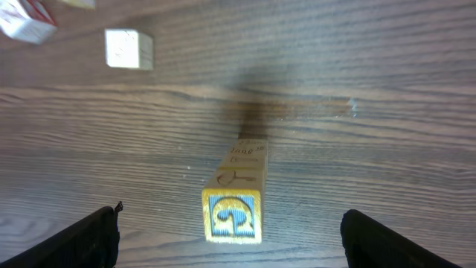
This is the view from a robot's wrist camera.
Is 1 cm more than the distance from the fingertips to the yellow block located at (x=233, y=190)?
No.
